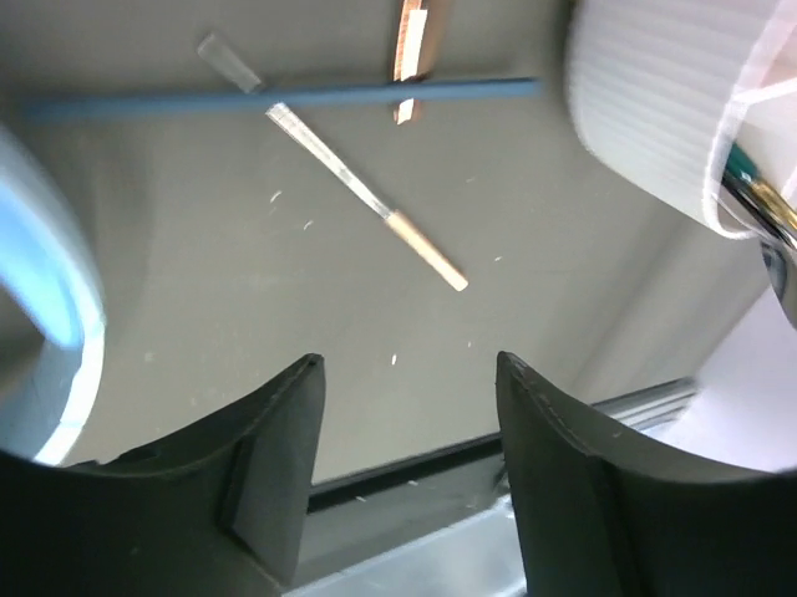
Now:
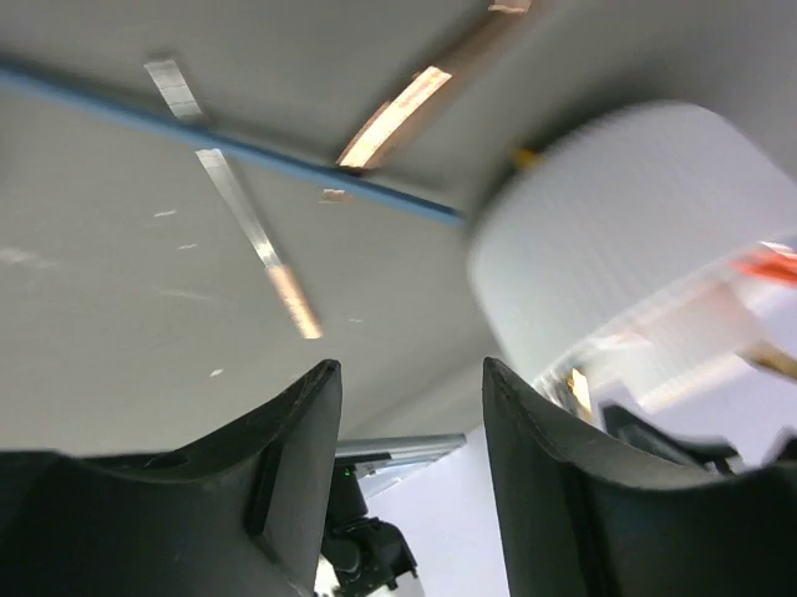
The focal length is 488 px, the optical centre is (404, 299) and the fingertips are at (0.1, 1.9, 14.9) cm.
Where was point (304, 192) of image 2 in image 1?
[377, 121]
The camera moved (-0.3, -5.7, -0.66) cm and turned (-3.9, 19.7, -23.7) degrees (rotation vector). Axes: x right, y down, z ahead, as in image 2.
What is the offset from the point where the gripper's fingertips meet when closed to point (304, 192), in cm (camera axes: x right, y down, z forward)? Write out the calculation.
In image 1: (377, 121)
Lens distortion: small
With the camera's turn undone = (377, 121) rotated by (3.9, -19.7, 23.7) degrees = (291, 41)
Disparity in y = 41 - 192 = -151 px
Pixels from centre = 41 - 299 = -258 px
Depth = (focal length * move down - pixels from centre * move ahead) / disparity = (488 * (-5.7) - (-258) * (-0.66)) / (-151) = (-2781.6 - 170.28) / (-151) = -2951.88 / (-151) = 19.5 cm
Right of the camera = (x - centre x) * depth / focal length = (304 - 404) * 19.5 / 488 = -4.0 cm
Down from the camera = (y - centre y) * depth / focal length = (192 - 299) * 19.5 / 488 = -4.3 cm
Offset = (right, down, depth) - fingertips = (-4.0, -4.3, 19.5) - (0.1, 1.9, 14.9) = (-4.1, -6.2, 4.6) cm
Between the fingers? no
